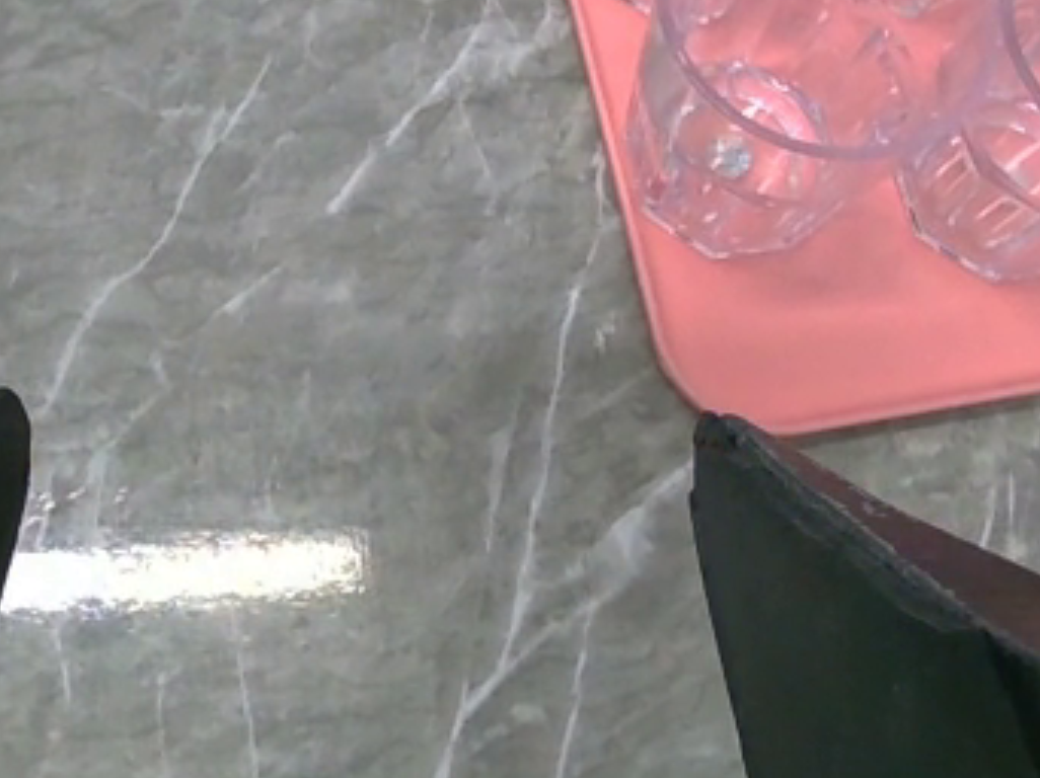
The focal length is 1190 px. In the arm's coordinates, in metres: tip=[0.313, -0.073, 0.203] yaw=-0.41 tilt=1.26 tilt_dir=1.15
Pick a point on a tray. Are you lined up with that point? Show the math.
Tray: at (856, 329)
Spot straight below the gripper: (353, 617)
Offset right in the picture ≈ 0.147 m
Offset up in the picture ≈ 0.085 m
Picture right, in the arm's axes = (cos(yaw), sin(yaw)) = (cos(-0.41), sin(-0.41)) = (0.917, -0.399)
Picture up, in the arm's axes = (-sin(yaw), cos(yaw)) = (0.399, 0.917)
Move = offset right × picture right + offset up × picture up = 0.147 × (0.917, -0.399) + 0.085 × (0.399, 0.917) = (0.169, 0.019) m
New position = tip + move = (0.313, -0.073) + (0.169, 0.019) = (0.482, -0.054) m
Length of the move = √(0.169² + 0.019²) = 0.170 m
Lined up (within 0.02 m)? 0.170 ≥ 0.02, so no
